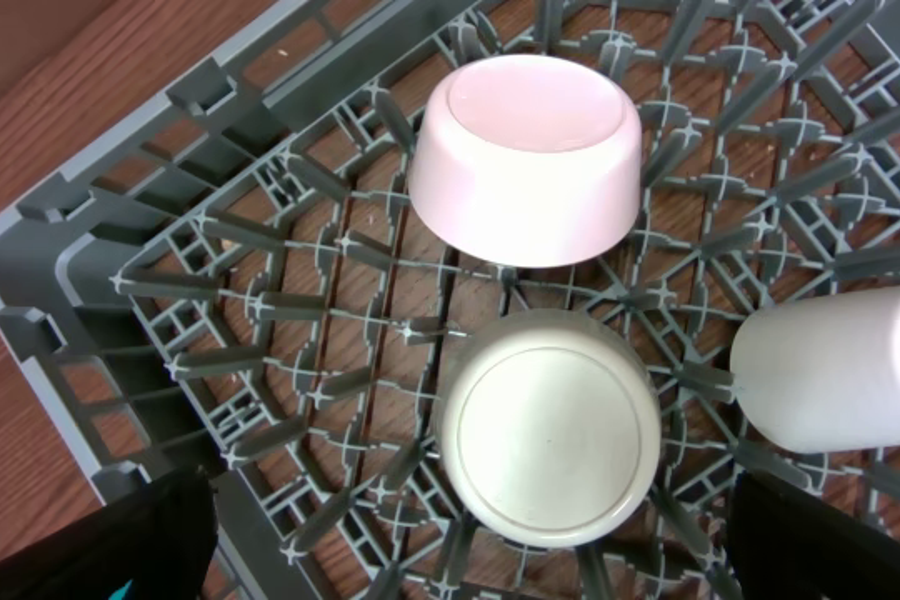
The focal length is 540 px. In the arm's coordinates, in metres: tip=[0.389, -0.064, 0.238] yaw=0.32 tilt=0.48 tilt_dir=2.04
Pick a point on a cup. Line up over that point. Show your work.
Cup: pixel (875, 384)
Spot straight below the gripper: (498, 392)
Gap right in the picture ≈ 0.141 m
Gap up in the picture ≈ 0.008 m
Picture right, in the arm's axes = (cos(yaw), sin(yaw)) = (cos(0.32), sin(0.32)) = (0.949, 0.315)
Picture up, in the arm's axes = (-sin(yaw), cos(yaw)) = (-0.315, 0.949)
Move = gap right × picture right + gap up × picture up = 0.141 × (0.949, 0.315) + 0.008 × (-0.315, 0.949) = (0.131, 0.052) m
Goal = tip + move = (0.389, -0.064) + (0.131, 0.052) = (0.520, -0.012) m
Length of the move = √(0.131² + 0.052²) = 0.141 m
Lined up before the move (within 0.02 m)? 0.141 ≥ 0.02, so no
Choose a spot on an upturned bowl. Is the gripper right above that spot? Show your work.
Upturned bowl: pixel (524, 159)
Spot straight below the gripper: (498, 392)
Gap right in the picture ≈ 0.011 m
Gap up in the picture ≈ 0.096 m
Picture right, in the arm's axes = (cos(yaw), sin(yaw)) = (cos(0.32), sin(0.32)) = (0.949, 0.315)
Picture up, in the arm's axes = (-sin(yaw), cos(yaw)) = (-0.315, 0.949)
Move = gap right × picture right + gap up × picture up = 0.011 × (0.949, 0.315) + 0.096 × (-0.315, 0.949) = (-0.020, 0.095) m
Goal = tip + move = (0.389, -0.064) + (-0.020, 0.095) = (0.369, 0.031) m
Length of the move = √((-0.020)² + 0.095²) = 0.097 m
Lined up (within 0.02 m)? 0.097 ≥ 0.02, so no
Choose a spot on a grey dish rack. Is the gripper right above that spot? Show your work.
Grey dish rack: pixel (77, 265)
Spot straight below the gripper: (498, 392)
Gap right in the picture ≈ -0.244 m
Gap up in the picture ≈ 0.063 m
Picture right, in the arm's axes = (cos(yaw), sin(yaw)) = (cos(0.32), sin(0.32)) = (0.949, 0.315)
Picture up, in the arm's axes = (-sin(yaw), cos(yaw)) = (-0.315, 0.949)
Move = gap right × picture right + gap up × picture up = -0.244 × (0.949, 0.315) + 0.063 × (-0.315, 0.949) = (-0.251, -0.017) m
Goal = tip + move = (0.389, -0.064) + (-0.251, -0.017) = (0.138, -0.081) m
Length of the move = √((-0.251)² + (-0.017)²) = 0.252 m
Lined up (within 0.02 m)? 0.252 ≥ 0.02, so no
